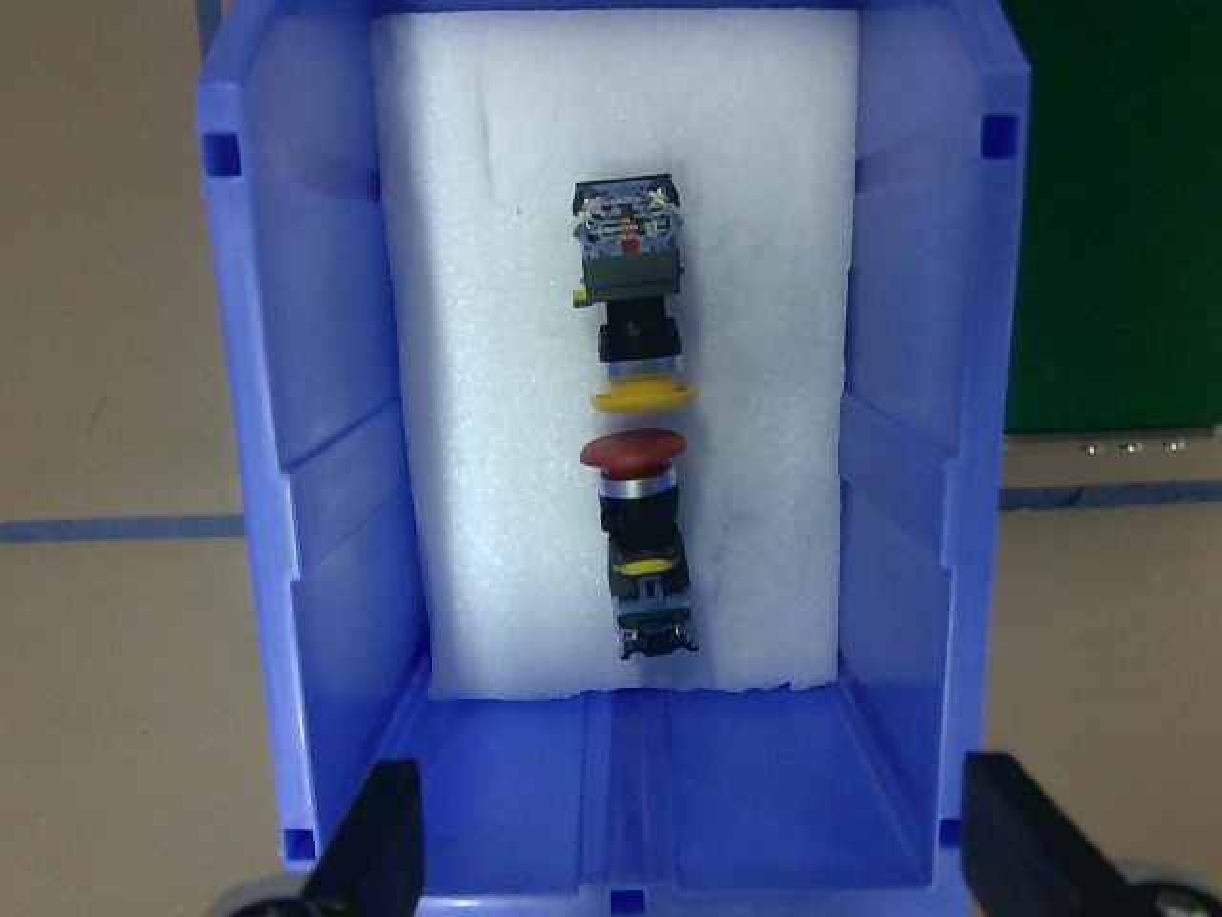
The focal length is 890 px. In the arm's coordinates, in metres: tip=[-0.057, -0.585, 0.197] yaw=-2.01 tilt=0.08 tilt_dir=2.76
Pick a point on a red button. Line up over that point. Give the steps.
Red button: at (642, 545)
Spot straight below the gripper: (651, 540)
Error right in the image ~ -0.004 m
Error up in the image ~ -0.002 m
Image right, in the arm's axes = (cos(yaw), sin(yaw)) = (cos(-2.01), sin(-2.01)) = (-0.425, -0.905)
Image up, in the arm's axes = (-sin(yaw), cos(yaw)) = (0.905, -0.425)
Move = error right * image right + error up * image up = -0.004 * (-0.425, -0.905) + (-0.002) * (0.905, -0.425) = (0.000, 0.004) m
New position = tip + move = (-0.057, -0.585) + (0.000, 0.004) = (-0.057, -0.581) m
Distance to move = sqrt(0.000**2 + 0.004**2) = 0.004 m
Lined up already (within 0.02 m)? 0.004 < 0.02, so yes
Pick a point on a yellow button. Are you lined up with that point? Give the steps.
Yellow button: at (631, 304)
Spot straight below the gripper: (651, 540)
Error right in the image ~ -0.006 m
Error up in the image ~ 0.082 m
Image right, in the arm's axes = (cos(yaw), sin(yaw)) = (cos(-2.01), sin(-2.01)) = (-0.425, -0.905)
Image up, in the arm's axes = (-sin(yaw), cos(yaw)) = (0.905, -0.425)
Move = error right * image right + error up * image up = -0.006 * (-0.425, -0.905) + 0.082 * (0.905, -0.425) = (0.077, -0.029) m
New position = tip + move = (-0.057, -0.585) + (0.077, -0.029) = (0.020, -0.614) m
Distance to move = sqrt(0.077**2 + (-0.029)**2) = 0.082 m
Lined up (within 0.02 m)? 0.082 >= 0.02, so no
